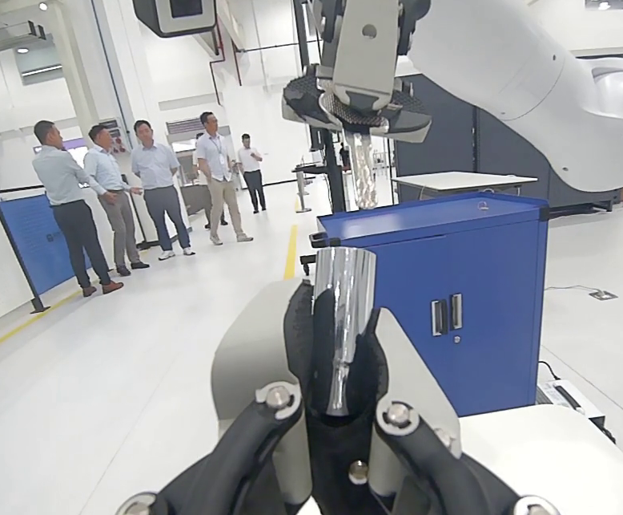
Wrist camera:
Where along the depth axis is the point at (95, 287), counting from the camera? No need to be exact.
436 cm
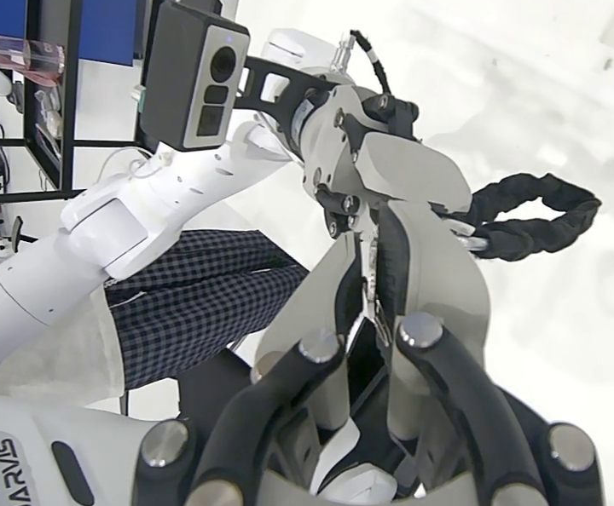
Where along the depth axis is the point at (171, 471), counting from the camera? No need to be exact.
7 cm
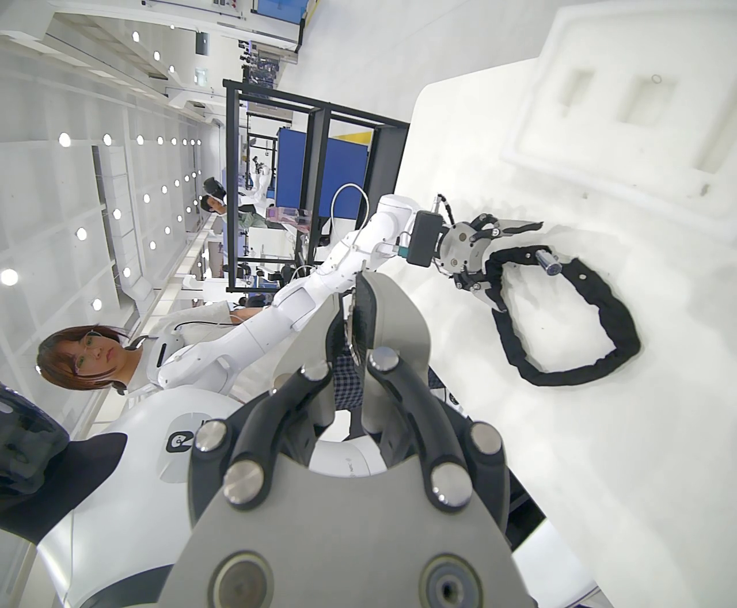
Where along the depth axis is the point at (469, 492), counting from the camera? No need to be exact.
5 cm
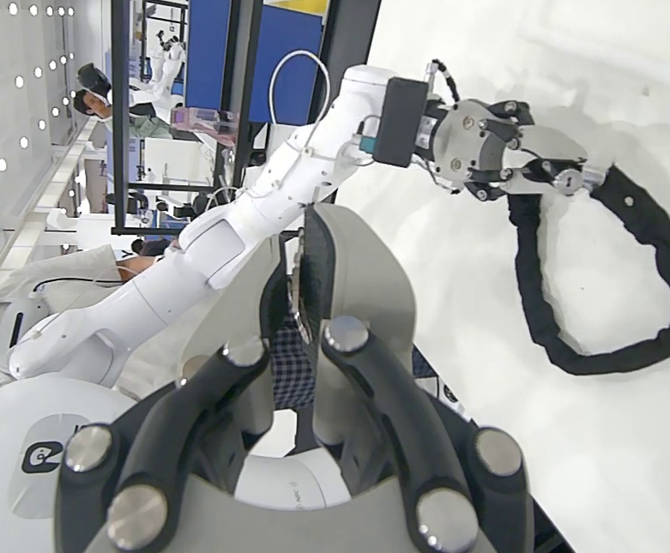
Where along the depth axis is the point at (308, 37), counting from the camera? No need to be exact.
198 cm
